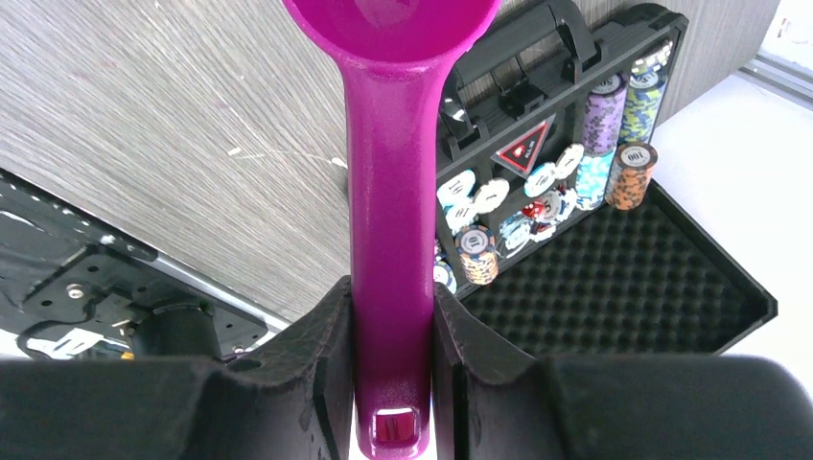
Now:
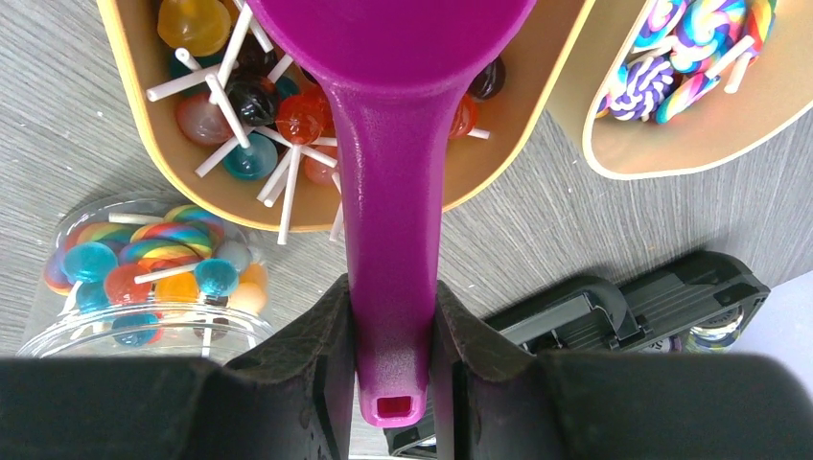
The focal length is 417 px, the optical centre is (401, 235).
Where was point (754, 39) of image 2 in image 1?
out of view
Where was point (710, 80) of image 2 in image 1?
out of view
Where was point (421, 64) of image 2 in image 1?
moved
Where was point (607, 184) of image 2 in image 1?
out of view
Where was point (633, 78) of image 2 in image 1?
out of view
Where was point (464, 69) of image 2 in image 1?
moved
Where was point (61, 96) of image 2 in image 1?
out of view
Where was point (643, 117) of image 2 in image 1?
out of view
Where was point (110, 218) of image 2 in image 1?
out of view
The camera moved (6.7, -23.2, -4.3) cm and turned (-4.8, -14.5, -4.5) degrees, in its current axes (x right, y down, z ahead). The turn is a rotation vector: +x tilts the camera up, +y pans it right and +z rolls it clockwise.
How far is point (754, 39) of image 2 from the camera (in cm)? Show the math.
Match in image 1: out of view, so can't triangulate
Estimated depth: about 14.7 cm
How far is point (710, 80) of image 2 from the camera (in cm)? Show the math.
Match in image 1: out of view, so can't triangulate
Estimated depth: about 15.8 cm
